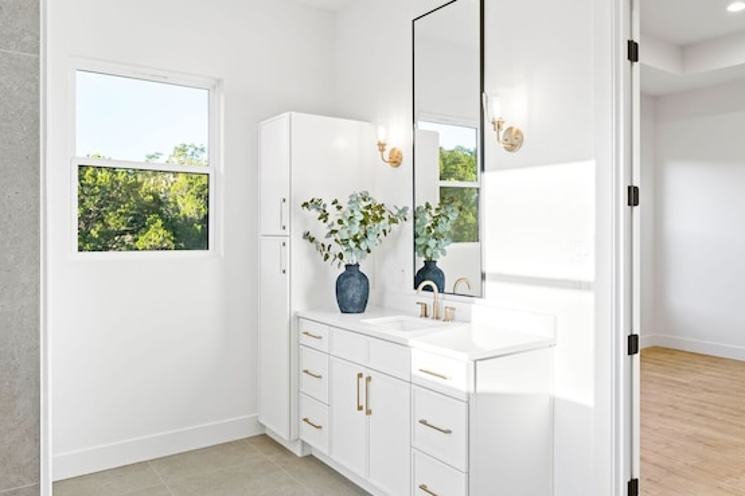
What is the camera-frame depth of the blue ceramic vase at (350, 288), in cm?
331.6
